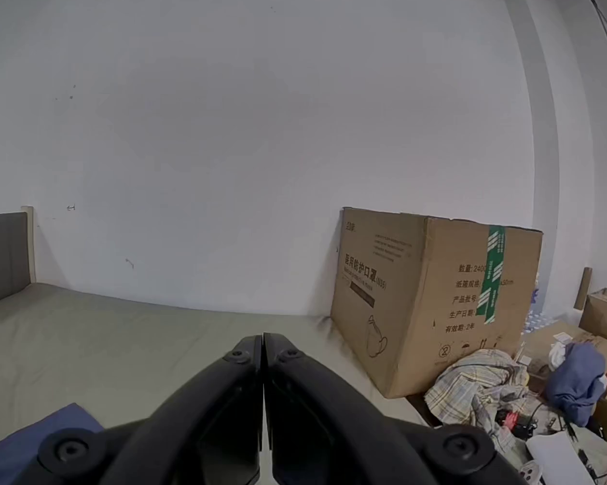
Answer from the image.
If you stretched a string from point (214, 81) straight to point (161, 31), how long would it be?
They're about 0.412 meters apart.
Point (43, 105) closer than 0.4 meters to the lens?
No.
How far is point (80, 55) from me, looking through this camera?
Its depth is about 0.825 meters.
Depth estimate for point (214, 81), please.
Roughly 1.006 meters.
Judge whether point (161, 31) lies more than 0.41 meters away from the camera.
Yes.
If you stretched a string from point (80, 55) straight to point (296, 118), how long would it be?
Just about 1.177 meters.
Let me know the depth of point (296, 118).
It's 1.101 meters away.
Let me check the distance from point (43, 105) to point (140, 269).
Around 1.024 meters, point to point.
